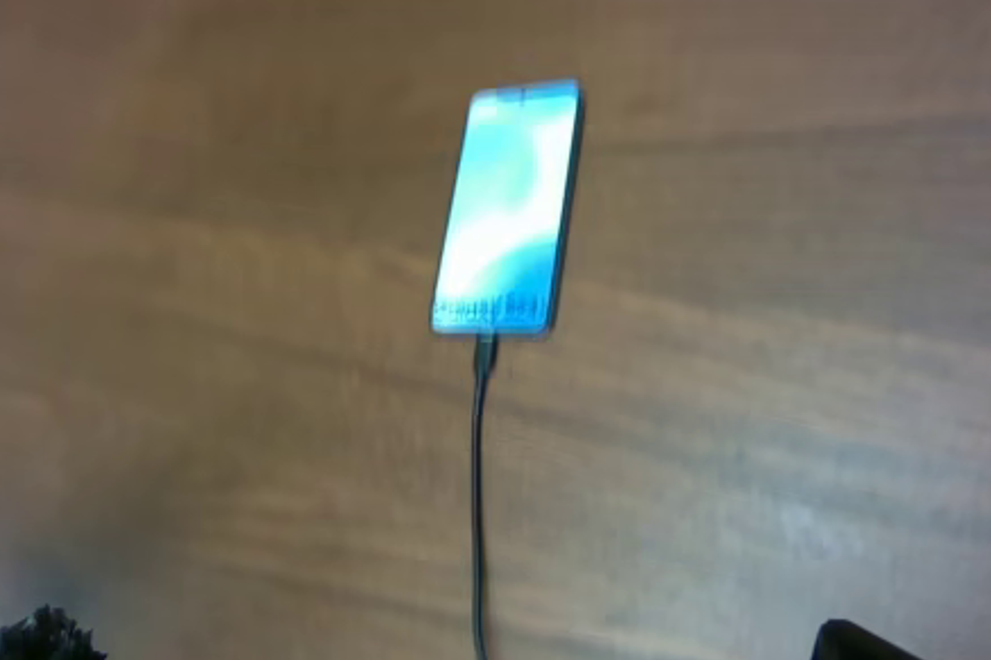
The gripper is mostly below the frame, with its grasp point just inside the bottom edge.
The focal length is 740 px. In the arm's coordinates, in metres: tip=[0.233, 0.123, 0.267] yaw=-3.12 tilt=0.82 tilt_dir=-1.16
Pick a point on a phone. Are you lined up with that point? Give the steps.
Phone: at (497, 282)
Where the gripper would land if lowered vertically: (681, 633)
Offset right in the image ≈ -0.085 m
Offset up in the image ≈ 0.191 m
Image right, in the arm's axes = (cos(yaw), sin(yaw)) = (cos(-3.12), sin(-3.12)) = (-1.000, -0.022)
Image up, in the arm's axes = (-sin(yaw), cos(yaw)) = (0.022, -1.000)
Move = offset right × image right + offset up × image up = -0.085 × (-1.000, -0.022) + 0.191 × (0.022, -1.000) = (0.089, -0.189) m
New position = tip + move = (0.233, 0.123) + (0.089, -0.189) = (0.322, -0.066) m
Length of the move = √(0.089² + (-0.189)²) = 0.209 m
Lined up (within 0.02 m)? 0.209 ≥ 0.02, so no
